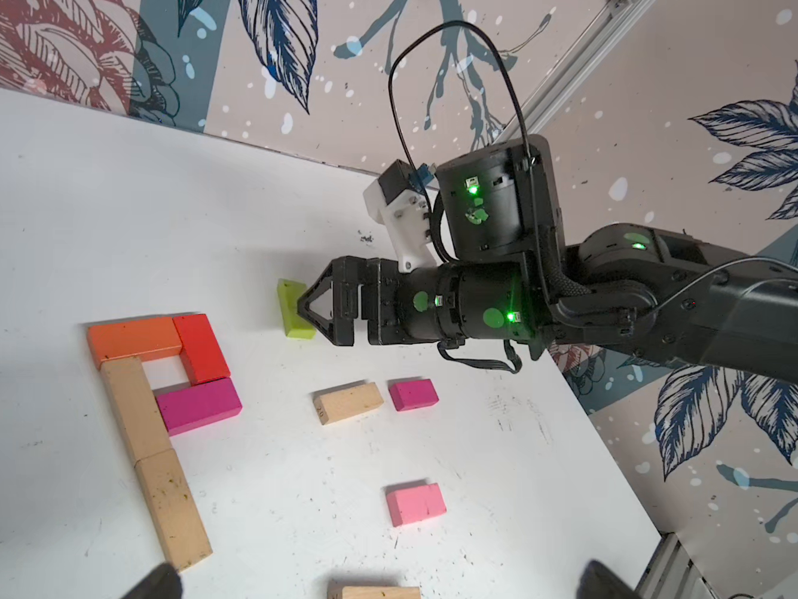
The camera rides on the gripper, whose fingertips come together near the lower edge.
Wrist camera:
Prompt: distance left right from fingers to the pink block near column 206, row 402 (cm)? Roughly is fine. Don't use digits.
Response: Fourteen centimetres to the left.

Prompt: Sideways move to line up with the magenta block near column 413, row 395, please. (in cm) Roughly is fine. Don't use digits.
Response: Four centimetres to the right.

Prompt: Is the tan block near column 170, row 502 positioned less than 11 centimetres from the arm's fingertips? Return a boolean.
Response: False

